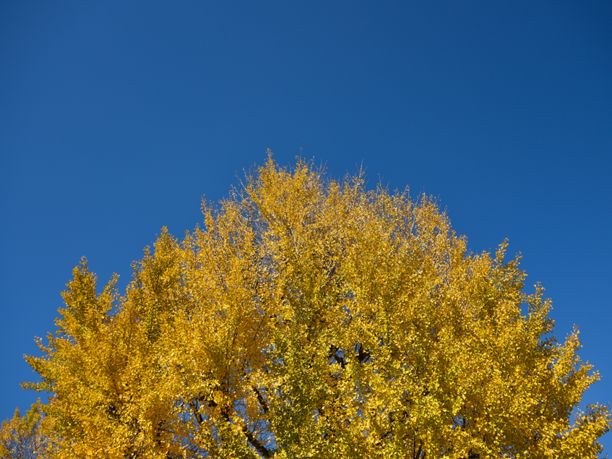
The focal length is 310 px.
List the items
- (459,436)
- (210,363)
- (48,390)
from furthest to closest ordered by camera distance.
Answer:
(48,390) > (210,363) > (459,436)

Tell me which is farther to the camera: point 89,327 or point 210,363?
point 89,327

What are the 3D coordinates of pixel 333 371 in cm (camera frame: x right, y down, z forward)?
(108, 552, 1187)

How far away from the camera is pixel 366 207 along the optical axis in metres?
21.2

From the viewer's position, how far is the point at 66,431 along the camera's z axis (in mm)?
13395

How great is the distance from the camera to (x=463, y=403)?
1107cm

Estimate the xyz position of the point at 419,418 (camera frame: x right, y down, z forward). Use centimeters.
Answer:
(360, 599, 957)

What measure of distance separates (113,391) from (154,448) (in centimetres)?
390

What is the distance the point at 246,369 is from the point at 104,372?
6285mm

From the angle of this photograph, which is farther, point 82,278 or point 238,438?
point 82,278

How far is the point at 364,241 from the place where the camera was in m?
17.5

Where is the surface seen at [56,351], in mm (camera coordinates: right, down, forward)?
(-12784, 6292, 16198)

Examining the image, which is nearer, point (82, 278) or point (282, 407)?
point (282, 407)

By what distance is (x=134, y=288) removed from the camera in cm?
1848

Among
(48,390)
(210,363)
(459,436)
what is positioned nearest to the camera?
(459,436)

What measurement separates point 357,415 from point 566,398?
28.6ft

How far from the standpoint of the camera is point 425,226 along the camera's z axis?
70.1 feet

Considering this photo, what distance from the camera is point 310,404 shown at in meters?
10.9

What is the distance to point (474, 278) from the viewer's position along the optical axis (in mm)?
16500

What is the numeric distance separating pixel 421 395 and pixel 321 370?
375 centimetres

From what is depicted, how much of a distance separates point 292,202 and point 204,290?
7.72 m

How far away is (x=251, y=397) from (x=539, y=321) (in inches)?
512

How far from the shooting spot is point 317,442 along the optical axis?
383 inches
